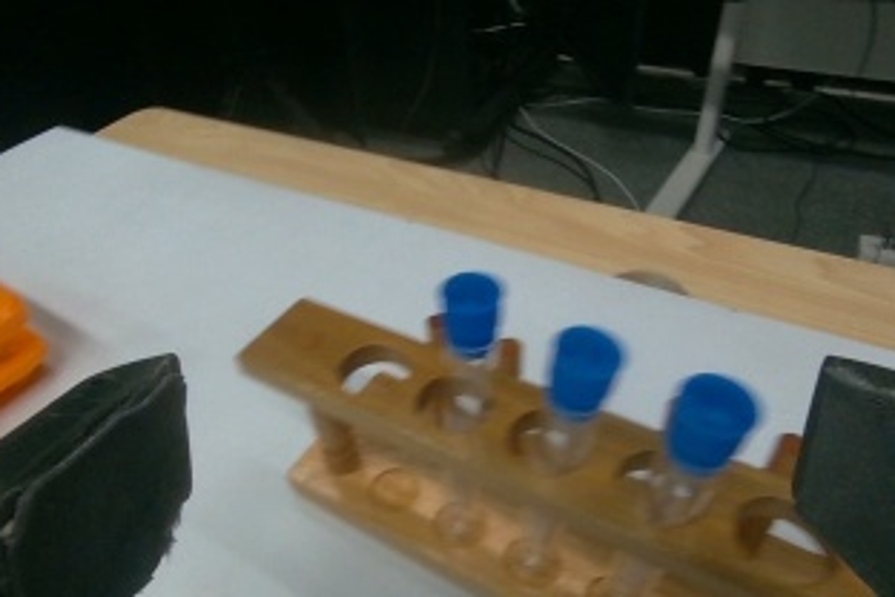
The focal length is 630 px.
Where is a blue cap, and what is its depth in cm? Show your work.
Position in the image: (712, 420)
Edges: (677, 460), (735, 382)
Apparent size = √((735 - 677)² + (460 - 382)²) = 97 px
Real size ≈ 2.0 cm
Distance from the camera = focal length · real size / apparent size = 630 · 2.0 / 97 = 13.0 cm
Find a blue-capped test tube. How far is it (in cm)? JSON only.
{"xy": [471, 294], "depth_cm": 15.8}
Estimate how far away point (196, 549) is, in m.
0.253
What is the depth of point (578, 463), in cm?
16.3
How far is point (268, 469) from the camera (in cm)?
27.9
